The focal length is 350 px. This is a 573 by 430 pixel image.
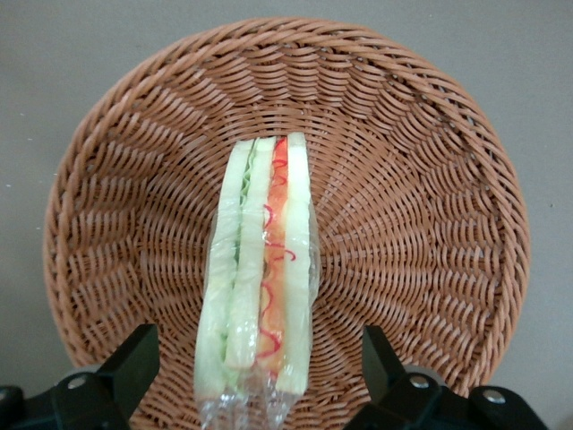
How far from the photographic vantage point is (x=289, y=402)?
0.466 feet

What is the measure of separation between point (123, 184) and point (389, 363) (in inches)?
7.64

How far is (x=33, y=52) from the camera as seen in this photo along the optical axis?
9.42 inches

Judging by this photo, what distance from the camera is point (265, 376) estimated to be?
14.1 centimetres

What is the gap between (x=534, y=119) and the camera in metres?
0.25

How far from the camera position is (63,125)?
248mm

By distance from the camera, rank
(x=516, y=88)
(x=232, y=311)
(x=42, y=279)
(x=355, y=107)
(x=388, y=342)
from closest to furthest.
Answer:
(x=388, y=342), (x=232, y=311), (x=355, y=107), (x=516, y=88), (x=42, y=279)

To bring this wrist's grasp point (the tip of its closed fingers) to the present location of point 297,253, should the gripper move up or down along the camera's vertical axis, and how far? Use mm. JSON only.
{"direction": "up", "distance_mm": 36}

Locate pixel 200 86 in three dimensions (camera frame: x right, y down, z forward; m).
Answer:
(-0.052, -0.079, 0.205)

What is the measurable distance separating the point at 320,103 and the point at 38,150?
20.5 centimetres

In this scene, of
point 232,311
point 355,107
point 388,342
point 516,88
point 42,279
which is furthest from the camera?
point 42,279

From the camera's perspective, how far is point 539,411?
0.953ft

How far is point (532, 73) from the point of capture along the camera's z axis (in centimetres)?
24.4

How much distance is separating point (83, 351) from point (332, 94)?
0.23 m

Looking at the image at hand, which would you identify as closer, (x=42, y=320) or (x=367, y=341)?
(x=367, y=341)

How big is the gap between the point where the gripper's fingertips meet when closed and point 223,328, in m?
0.02

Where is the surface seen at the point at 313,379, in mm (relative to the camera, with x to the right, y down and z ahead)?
(19, 122, 265)

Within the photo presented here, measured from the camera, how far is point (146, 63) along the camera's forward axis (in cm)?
18.7

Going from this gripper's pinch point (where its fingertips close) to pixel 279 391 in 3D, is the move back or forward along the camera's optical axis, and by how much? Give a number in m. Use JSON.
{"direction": "back", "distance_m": 0.022}

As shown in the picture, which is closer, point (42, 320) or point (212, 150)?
point (212, 150)

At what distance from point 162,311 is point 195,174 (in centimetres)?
10.5

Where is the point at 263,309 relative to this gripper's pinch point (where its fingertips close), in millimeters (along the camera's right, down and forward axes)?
(1, -13, -12)

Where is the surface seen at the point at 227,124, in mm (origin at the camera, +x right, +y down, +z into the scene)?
(-42, -64, 236)

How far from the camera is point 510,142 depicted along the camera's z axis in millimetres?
252

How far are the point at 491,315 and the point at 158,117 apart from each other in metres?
0.24

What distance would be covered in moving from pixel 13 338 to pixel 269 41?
0.30 metres
